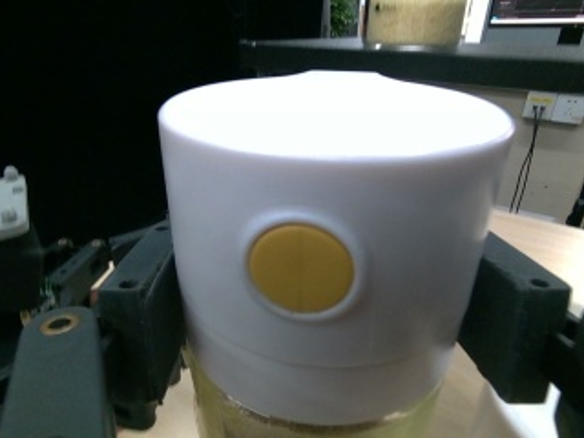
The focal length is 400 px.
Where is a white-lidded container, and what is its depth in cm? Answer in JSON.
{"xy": [334, 166], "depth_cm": 5.1}
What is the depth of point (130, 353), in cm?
7.0
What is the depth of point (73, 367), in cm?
5.5
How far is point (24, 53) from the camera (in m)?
1.027
